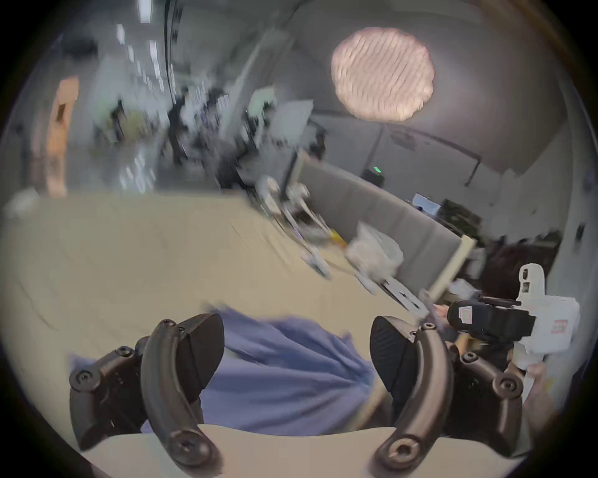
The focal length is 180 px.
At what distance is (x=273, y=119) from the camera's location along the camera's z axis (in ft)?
10.394

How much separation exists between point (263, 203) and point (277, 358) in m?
0.854

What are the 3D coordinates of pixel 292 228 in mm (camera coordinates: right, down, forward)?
(-34, -58, 917)

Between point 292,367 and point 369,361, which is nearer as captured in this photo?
point 292,367

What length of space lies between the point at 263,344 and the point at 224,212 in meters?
0.670

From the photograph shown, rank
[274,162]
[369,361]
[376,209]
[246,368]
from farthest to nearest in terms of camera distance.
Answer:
[274,162] → [376,209] → [369,361] → [246,368]

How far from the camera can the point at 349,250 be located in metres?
0.872

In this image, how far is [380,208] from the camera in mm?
843

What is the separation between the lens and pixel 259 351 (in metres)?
0.298

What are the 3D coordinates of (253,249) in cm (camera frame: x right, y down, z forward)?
(-16.4, 3.6, 62.6)

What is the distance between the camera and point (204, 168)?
306.9 centimetres

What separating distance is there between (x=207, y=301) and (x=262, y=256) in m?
0.273

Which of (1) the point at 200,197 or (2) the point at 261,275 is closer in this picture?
(2) the point at 261,275

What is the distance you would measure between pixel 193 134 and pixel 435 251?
13.933 feet

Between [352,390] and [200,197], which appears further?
[200,197]

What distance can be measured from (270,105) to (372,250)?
2.684 m

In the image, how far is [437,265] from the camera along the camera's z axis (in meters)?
0.665

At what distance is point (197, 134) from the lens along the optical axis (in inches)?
113.85

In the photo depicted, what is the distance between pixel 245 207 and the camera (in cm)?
96.5

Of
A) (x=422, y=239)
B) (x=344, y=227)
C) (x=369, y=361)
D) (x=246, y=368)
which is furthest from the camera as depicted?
(x=344, y=227)

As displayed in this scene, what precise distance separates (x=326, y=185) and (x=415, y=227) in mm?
589

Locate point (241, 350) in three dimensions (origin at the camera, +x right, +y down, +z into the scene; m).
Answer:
(-0.111, 0.213, 0.285)

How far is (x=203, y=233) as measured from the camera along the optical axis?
58.7 centimetres
